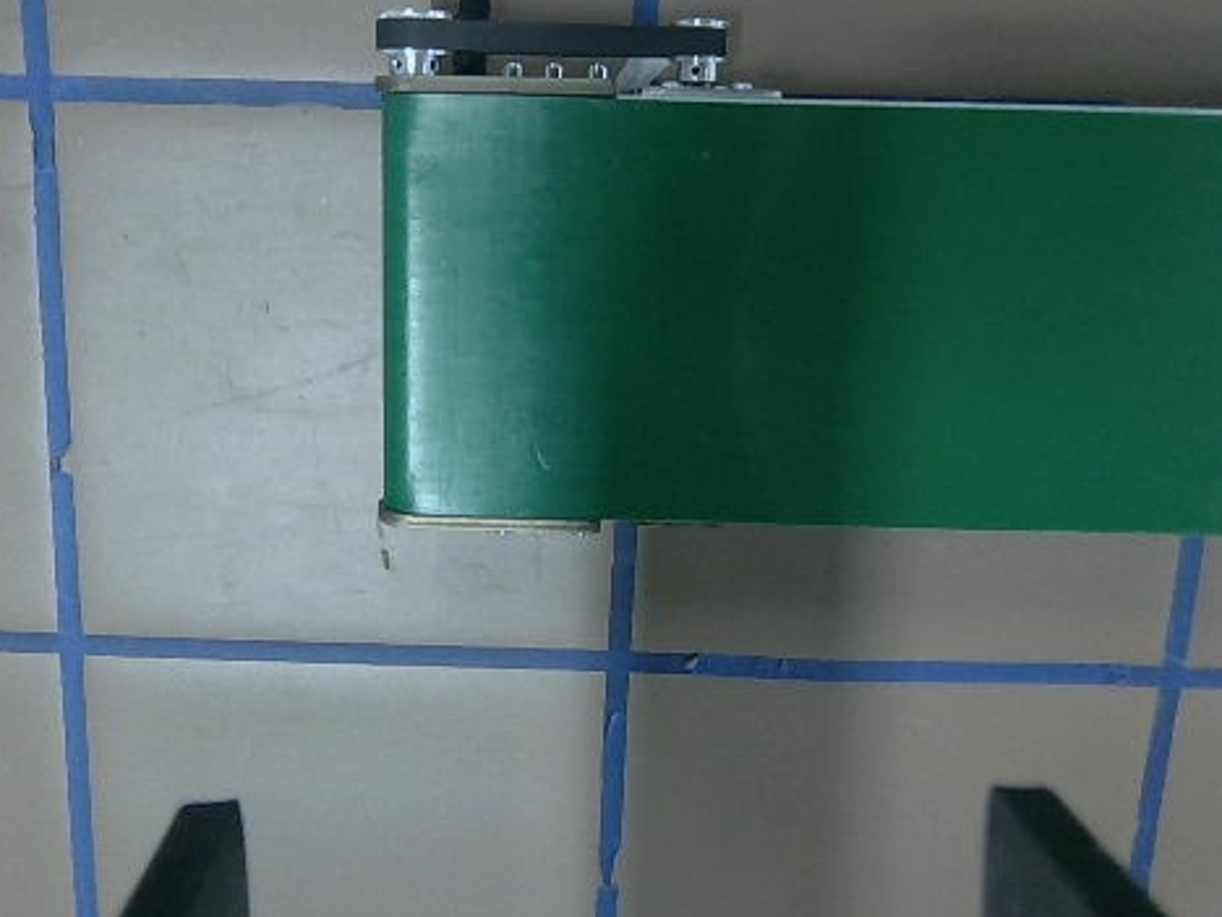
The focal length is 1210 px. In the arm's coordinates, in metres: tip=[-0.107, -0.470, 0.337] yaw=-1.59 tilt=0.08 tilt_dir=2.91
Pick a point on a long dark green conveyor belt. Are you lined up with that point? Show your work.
Long dark green conveyor belt: pixel (792, 314)
Going straight down, the gripper lands at: (563, 403)
Gap right in the picture ≈ 0.080 m
Gap up in the picture ≈ 0.030 m
Picture right, in the arm's axes = (cos(yaw), sin(yaw)) = (cos(-1.59), sin(-1.59)) = (-0.019, -1.000)
Picture up, in the arm's axes = (-sin(yaw), cos(yaw)) = (1.000, -0.019)
Move = gap right × picture right + gap up × picture up = 0.080 × (-0.019, -1.000) + 0.030 × (1.000, -0.019) = (0.028, -0.081) m
Goal = tip + move = (-0.107, -0.470) + (0.028, -0.081) = (-0.079, -0.551) m
Distance to move = √(0.028² + (-0.081)²) = 0.086 m
Lined up (within 0.02 m)? 0.086 ≥ 0.02, so no
